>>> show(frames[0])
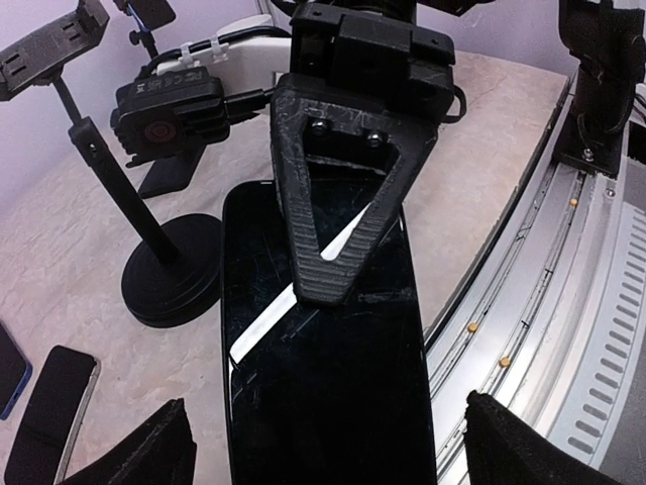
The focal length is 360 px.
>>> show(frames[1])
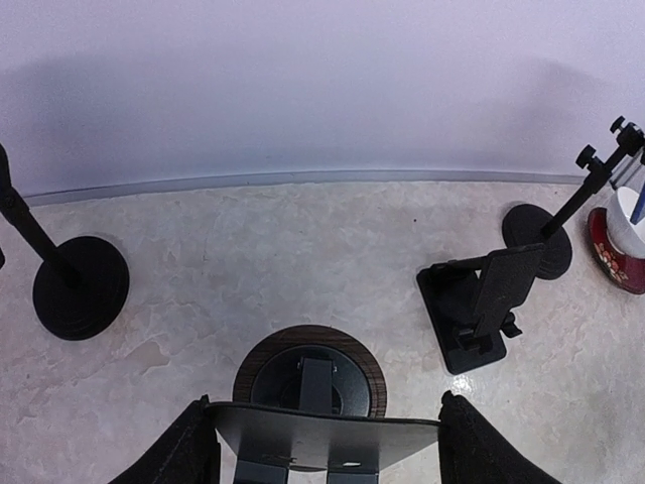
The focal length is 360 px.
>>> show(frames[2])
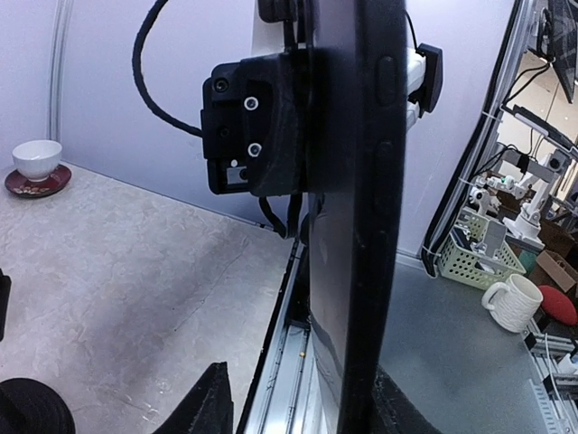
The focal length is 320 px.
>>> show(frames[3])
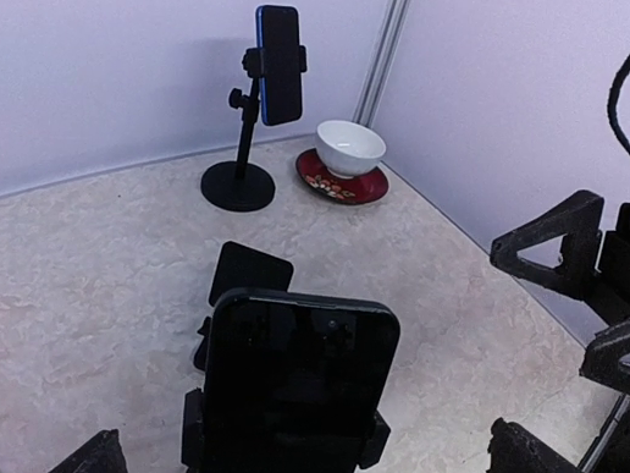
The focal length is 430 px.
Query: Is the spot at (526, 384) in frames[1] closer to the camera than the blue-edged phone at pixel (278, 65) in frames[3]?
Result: yes
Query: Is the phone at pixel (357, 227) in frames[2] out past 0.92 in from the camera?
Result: yes
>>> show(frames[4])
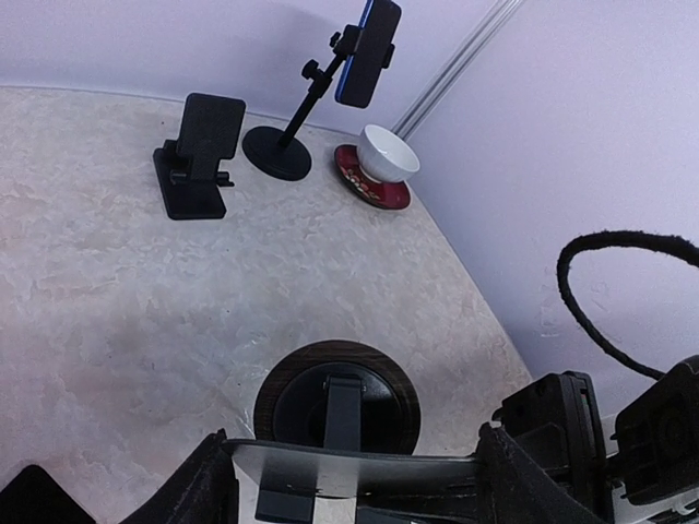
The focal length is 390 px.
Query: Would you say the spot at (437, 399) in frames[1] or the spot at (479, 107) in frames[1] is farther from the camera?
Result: the spot at (479, 107) in frames[1]
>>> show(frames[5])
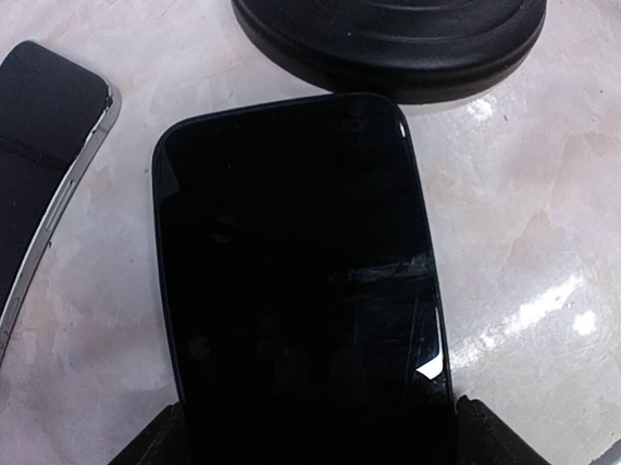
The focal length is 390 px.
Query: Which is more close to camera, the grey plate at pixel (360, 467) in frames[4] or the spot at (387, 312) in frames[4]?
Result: the grey plate at pixel (360, 467) in frames[4]
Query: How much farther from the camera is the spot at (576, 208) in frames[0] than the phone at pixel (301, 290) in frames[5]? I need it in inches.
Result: 5.9 in
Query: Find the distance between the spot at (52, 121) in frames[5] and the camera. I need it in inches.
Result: 4.1 in
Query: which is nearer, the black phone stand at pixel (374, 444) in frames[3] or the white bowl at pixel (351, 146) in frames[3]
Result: the black phone stand
